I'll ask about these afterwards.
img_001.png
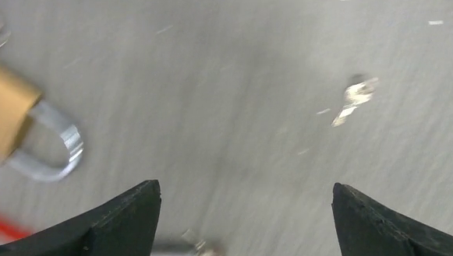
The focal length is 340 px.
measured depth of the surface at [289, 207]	27 cm
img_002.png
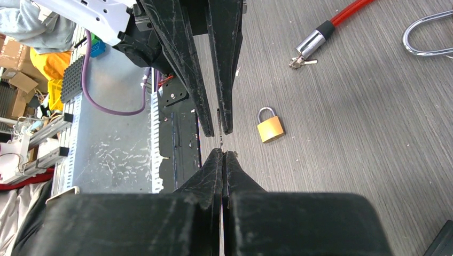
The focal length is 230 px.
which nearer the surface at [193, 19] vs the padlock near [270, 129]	the surface at [193, 19]
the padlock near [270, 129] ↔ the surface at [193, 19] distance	23 cm
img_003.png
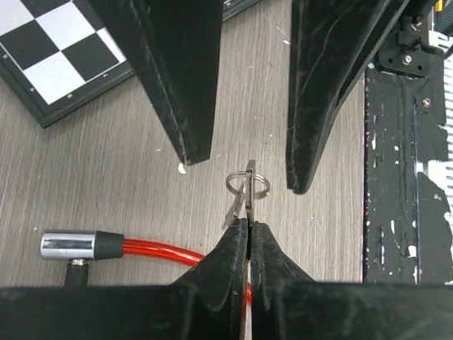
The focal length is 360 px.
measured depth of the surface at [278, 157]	37 cm
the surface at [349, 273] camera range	35 cm
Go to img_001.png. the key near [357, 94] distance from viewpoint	24 cm
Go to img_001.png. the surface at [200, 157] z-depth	27 cm
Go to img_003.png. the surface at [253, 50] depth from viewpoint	39 cm
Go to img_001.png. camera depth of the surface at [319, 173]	26 cm
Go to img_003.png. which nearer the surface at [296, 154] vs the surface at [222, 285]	the surface at [222, 285]
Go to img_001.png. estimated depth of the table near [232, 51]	25 cm
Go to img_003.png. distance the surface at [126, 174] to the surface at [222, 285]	27 cm
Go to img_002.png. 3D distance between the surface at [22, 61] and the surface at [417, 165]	339 cm
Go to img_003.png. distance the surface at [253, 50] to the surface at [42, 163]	23 cm
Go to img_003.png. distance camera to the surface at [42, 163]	32 cm
